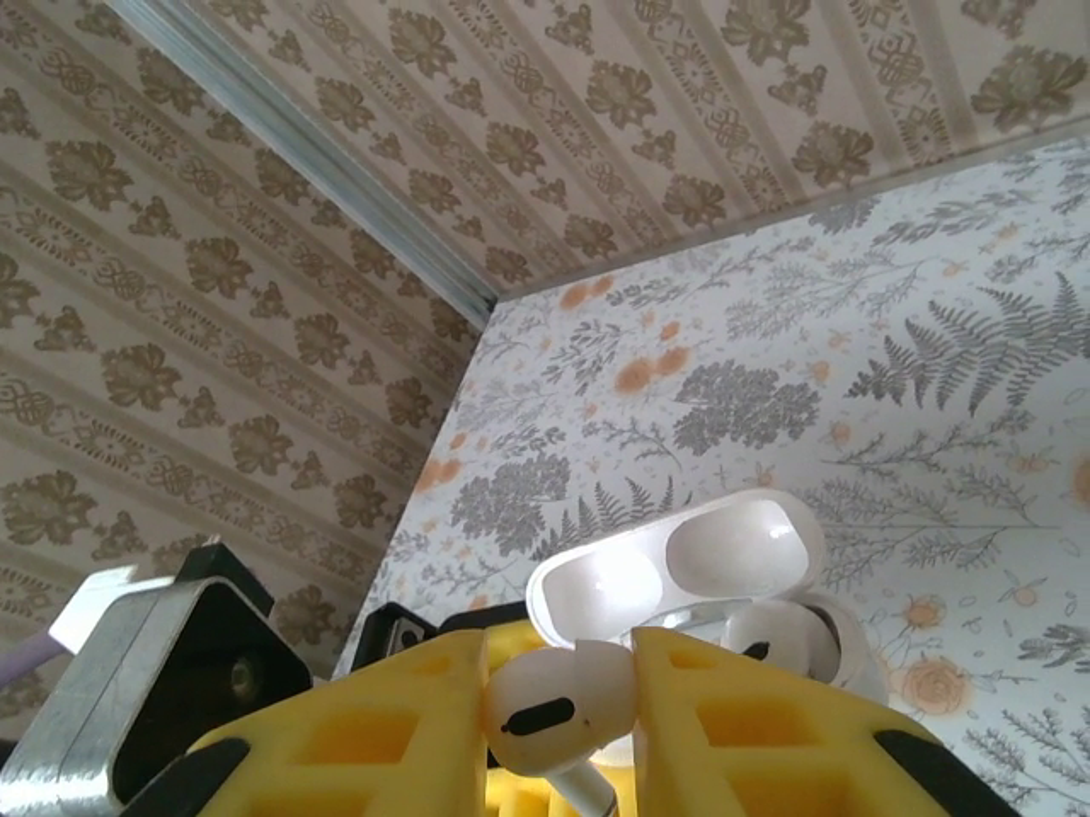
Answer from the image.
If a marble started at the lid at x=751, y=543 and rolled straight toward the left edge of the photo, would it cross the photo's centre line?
yes

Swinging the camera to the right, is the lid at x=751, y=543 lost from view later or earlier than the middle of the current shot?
later

